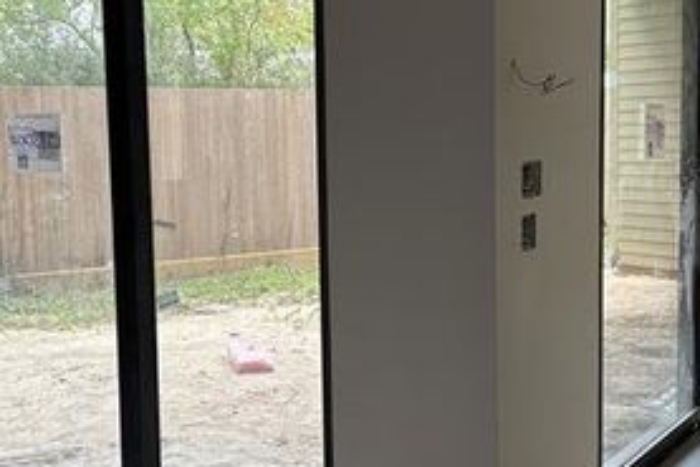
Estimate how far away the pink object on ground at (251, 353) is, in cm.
351.4
